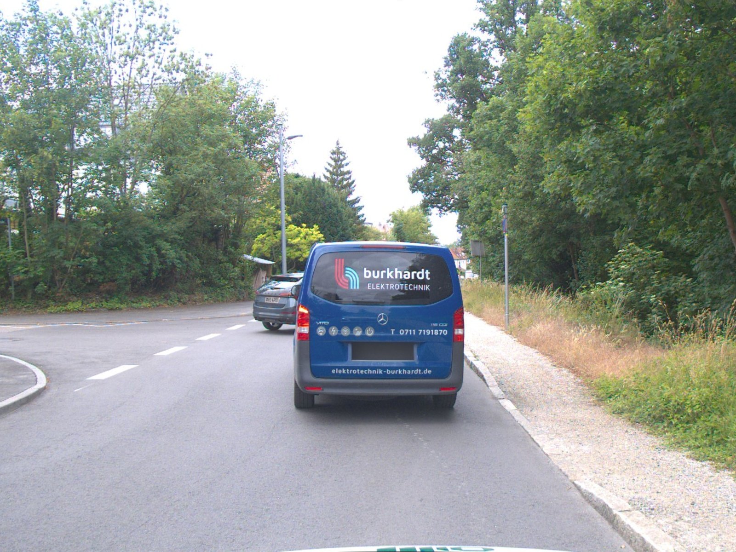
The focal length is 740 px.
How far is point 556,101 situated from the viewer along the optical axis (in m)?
14.4

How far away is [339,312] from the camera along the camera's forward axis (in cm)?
756

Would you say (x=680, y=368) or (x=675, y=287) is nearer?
(x=680, y=368)

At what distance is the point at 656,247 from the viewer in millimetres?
22705

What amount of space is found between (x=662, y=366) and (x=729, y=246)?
9.53 m

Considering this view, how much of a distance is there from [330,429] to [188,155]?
970 inches

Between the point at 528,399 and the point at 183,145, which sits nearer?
the point at 528,399

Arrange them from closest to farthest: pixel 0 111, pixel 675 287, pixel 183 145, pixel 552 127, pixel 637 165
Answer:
pixel 637 165
pixel 552 127
pixel 675 287
pixel 0 111
pixel 183 145

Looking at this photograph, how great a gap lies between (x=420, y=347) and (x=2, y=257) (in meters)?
20.7

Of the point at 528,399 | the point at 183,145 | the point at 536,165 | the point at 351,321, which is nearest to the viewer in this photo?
the point at 351,321

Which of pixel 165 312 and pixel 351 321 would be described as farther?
pixel 165 312

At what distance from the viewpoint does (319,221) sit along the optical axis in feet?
194

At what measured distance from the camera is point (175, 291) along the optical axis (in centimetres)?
2983

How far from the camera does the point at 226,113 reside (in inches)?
1215

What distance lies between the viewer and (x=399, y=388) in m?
7.55

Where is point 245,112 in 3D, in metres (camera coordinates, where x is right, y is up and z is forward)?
(-5.52, 7.02, 33.75)

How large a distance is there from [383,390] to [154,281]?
2366 cm

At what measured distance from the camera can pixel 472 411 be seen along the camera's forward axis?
324 inches

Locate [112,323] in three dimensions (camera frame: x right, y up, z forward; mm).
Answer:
(-7634, -1343, 22593)

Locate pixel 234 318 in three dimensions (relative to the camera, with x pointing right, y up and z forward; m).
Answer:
(-4.45, -1.34, 25.00)

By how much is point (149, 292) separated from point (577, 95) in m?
20.4

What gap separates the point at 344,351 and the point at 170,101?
22.2m

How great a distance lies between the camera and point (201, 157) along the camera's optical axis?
28262mm
